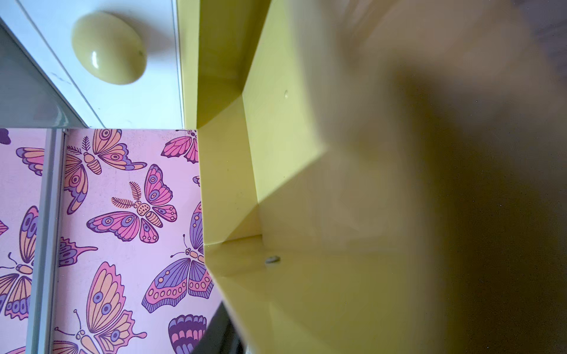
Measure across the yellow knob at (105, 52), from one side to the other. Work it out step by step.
Actual span ≈ 2.8 cm
Opposite edges: (90, 72), (128, 24)
Span in pixels = √((128 − 90)² + (72 − 24)²) = 61 px
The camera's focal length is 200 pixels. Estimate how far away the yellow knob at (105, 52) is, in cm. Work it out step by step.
Distance from the camera = focal length × actual span / span in pixels = 200 × 2.8 / 61 = 9.2 cm
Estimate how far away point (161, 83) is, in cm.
13.7
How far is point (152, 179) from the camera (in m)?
0.597
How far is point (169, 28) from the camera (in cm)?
10.5
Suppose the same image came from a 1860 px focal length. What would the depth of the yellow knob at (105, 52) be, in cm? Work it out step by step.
Distance from the camera = focal length × actual span / span in pixels = 1860 × 2.8 / 61 = 85.4 cm
